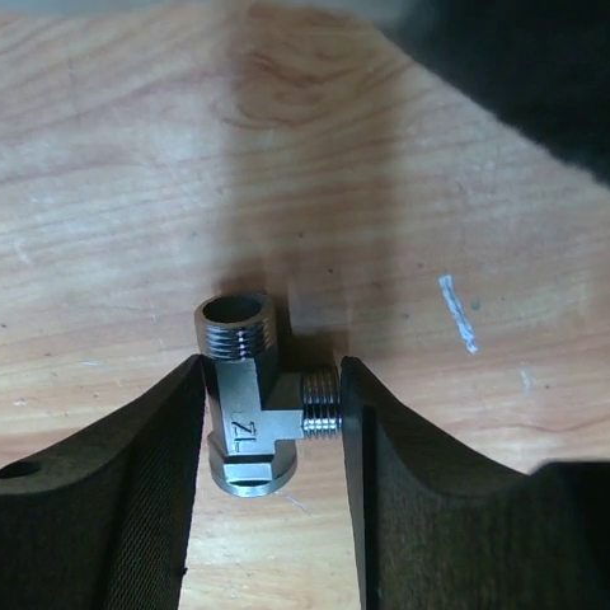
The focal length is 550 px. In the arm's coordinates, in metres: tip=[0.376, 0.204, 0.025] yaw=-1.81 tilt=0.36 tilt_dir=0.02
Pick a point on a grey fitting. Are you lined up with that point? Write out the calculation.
Grey fitting: pixel (273, 407)
Going straight down, the gripper lands at: (275, 373)
Error right in the image ≈ 0.000 m
Error up in the image ≈ -0.006 m
Image right, in the arm's axes = (cos(yaw), sin(yaw)) = (cos(-1.81), sin(-1.81)) = (-0.237, -0.972)
Image up, in the arm's axes = (-sin(yaw), cos(yaw)) = (0.972, -0.237)
Move = error right × image right + error up × image up = 0.000 × (-0.237, -0.972) + (-0.006) × (0.972, -0.237) = (-0.006, 0.001) m
New position = tip + move = (0.376, 0.204) + (-0.006, 0.001) = (0.370, 0.205) m
Distance to move = √((-0.006)² + 0.001²) = 0.006 m
Lined up (within 0.02 m)? 0.006 < 0.02, so yes
